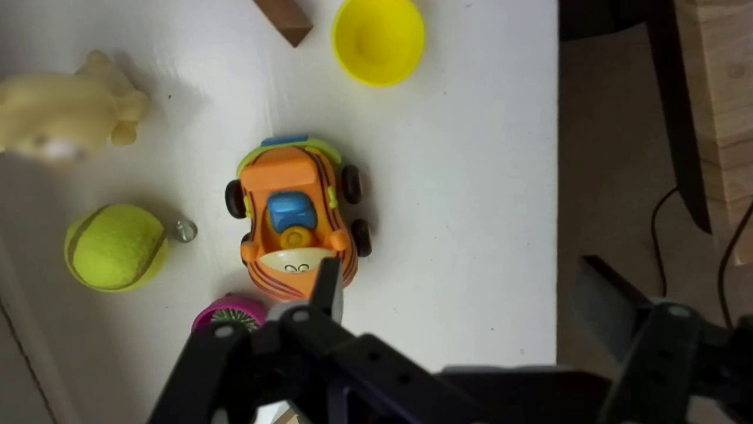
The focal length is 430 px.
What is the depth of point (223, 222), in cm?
34.2
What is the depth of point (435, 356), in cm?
38.3
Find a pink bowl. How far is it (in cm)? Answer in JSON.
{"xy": [236, 302], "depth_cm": 33.8}
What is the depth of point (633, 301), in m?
0.126
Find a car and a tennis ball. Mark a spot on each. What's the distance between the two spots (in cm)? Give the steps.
Car: at (283, 193), depth ≈ 27.7 cm
Tennis ball: at (116, 242), depth ≈ 28.7 cm
Difference across the image ≈ 11.8 cm
Depth difference = 28.7 − 27.7 = 1.0 cm
Straight-line distance = √(difference across the image² + depth difference²) = √(11.8² + 1.0²) = 11.8 cm
